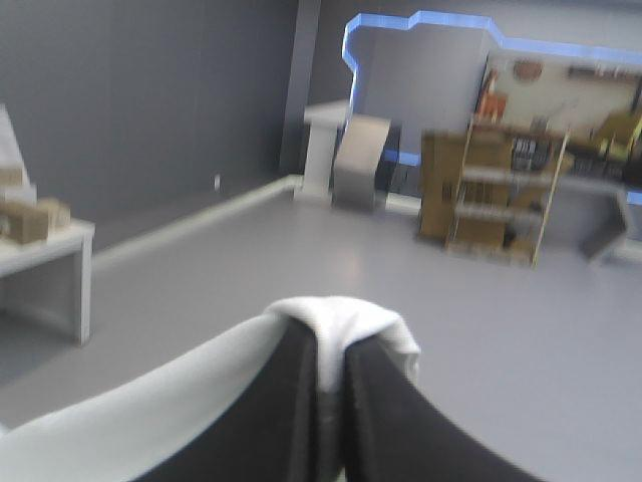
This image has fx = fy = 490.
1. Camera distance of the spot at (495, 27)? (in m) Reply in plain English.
The camera sees the spot at (495, 27) at a depth of 5.52 metres.
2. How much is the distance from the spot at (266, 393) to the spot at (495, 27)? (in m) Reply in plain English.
A string stretched from the spot at (266, 393) to the spot at (495, 27) would measure 6.15 metres.
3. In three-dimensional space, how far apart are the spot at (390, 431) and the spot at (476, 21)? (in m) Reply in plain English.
The spot at (476, 21) lies at a distance from the spot at (390, 431) of about 6.16 metres.
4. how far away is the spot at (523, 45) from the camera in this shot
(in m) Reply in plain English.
In this image, the depth of the spot at (523, 45) is roughly 5.45 metres.
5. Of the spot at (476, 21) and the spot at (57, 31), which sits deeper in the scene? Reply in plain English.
When the spot at (476, 21) and the spot at (57, 31) are compared by camera distance, the farther is the spot at (476, 21).
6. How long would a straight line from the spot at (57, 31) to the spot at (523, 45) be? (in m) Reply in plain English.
Straight-line distance, the spot at (57, 31) to the spot at (523, 45): 4.60 metres.
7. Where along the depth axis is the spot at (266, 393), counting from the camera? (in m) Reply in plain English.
The distance from the camera to the spot at (266, 393) is 0.08 metres.
